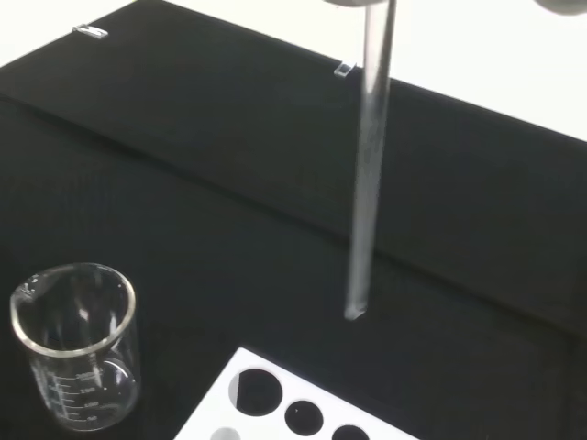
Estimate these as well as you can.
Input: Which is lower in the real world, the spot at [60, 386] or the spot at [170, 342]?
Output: The spot at [170, 342]
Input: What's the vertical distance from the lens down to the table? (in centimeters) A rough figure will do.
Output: 38 cm
